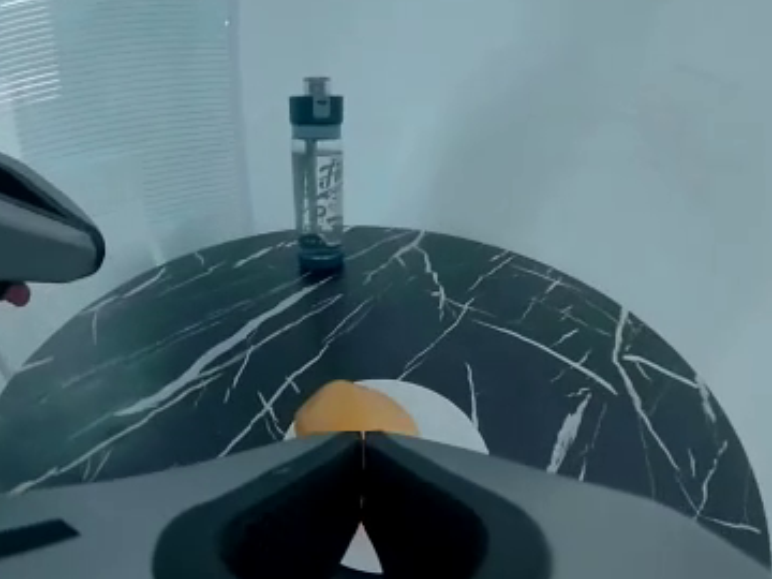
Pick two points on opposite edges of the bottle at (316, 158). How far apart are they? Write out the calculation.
Actual size ≈ 26.4 cm
Opposite edges: (316, 78), (316, 271)
Size in the image = 271 - 78 = 193 px
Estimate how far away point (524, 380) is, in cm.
29.6
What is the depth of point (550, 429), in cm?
24.4
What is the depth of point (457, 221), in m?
0.672
